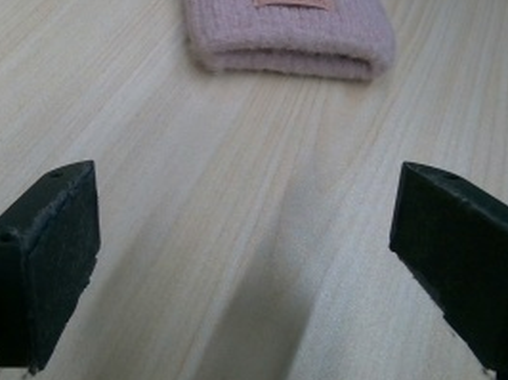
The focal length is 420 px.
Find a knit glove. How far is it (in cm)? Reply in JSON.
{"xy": [285, 12], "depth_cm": 15.8}
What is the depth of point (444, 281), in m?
0.082
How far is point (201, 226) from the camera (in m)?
0.130
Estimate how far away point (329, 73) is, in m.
0.163
